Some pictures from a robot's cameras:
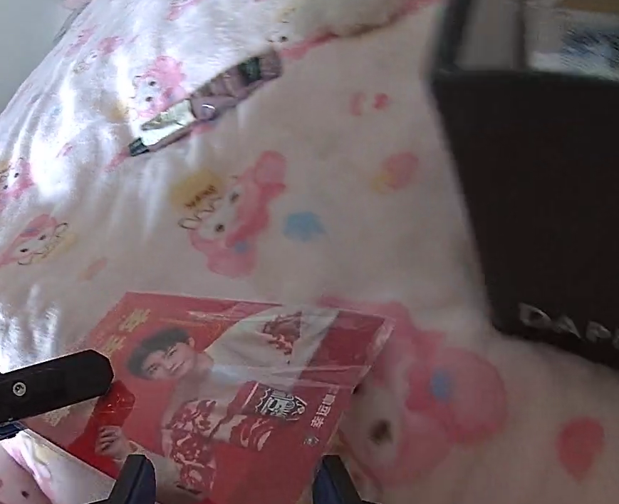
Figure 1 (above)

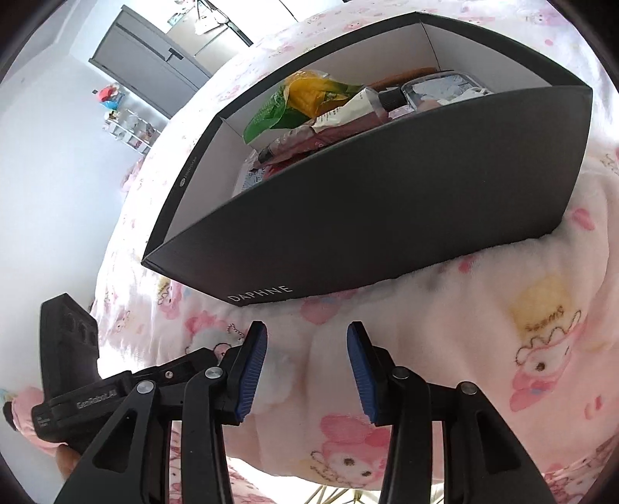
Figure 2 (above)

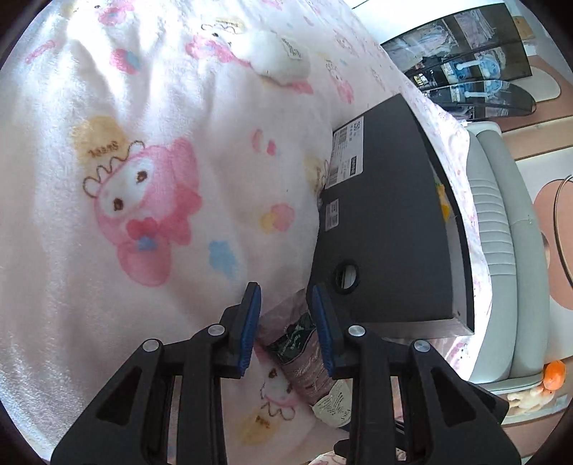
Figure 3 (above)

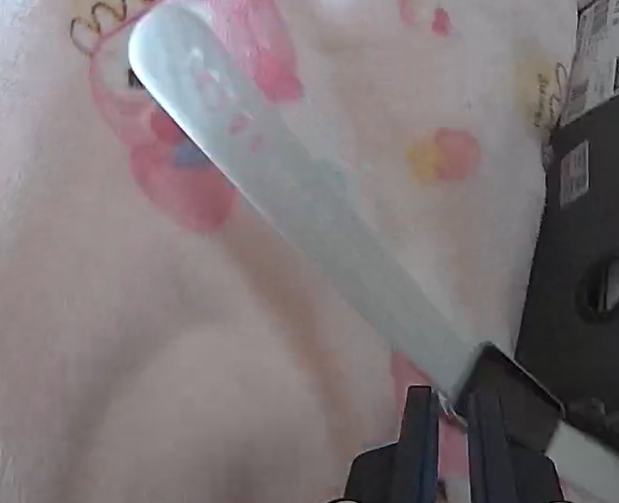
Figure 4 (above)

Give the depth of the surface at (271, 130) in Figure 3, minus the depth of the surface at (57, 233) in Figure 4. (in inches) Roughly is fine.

2

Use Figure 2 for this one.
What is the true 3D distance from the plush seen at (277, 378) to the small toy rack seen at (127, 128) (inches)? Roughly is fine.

111

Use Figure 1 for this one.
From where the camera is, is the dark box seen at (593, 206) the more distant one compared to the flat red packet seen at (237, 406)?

no

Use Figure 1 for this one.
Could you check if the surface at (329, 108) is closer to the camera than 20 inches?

yes

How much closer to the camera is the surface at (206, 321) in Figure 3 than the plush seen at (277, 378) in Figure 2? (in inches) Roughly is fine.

3

